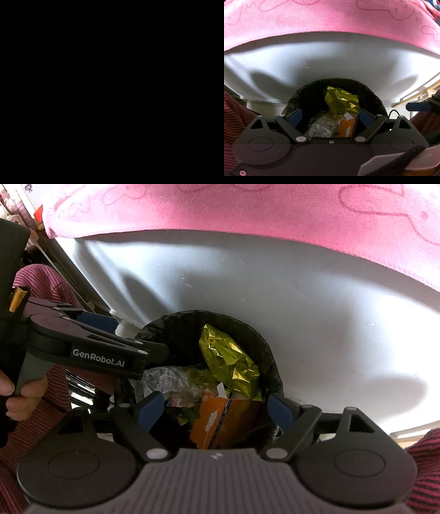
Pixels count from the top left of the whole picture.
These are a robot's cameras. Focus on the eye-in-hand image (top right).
How long is it, the crumpled gold foil wrapper at <341, 100> (cm)? Just the number. Answer: 12.2
Looking at this photo, what's the depth of the pink towel at <332, 16> (cm)? Just the number. Answer: 11.7
The orange packet at <346, 127> or the white table at <332, 61>, which one's closer? Answer: white table
